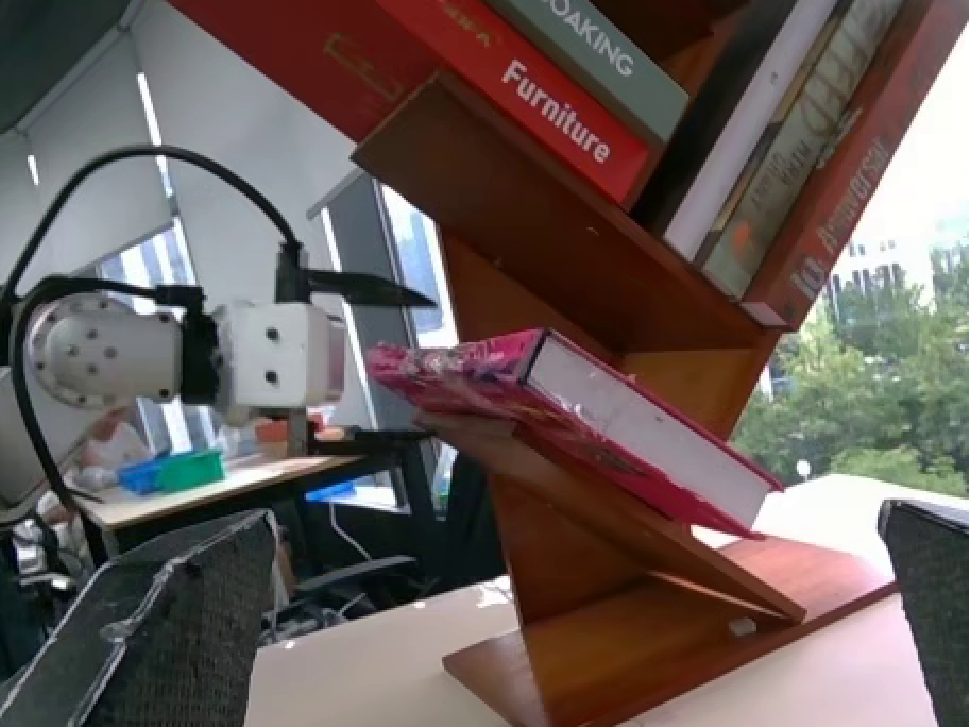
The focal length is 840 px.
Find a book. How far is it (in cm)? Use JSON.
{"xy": [576, 426], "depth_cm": 36.5}
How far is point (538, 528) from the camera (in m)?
0.597
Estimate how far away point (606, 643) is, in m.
0.535
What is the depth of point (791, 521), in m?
0.693
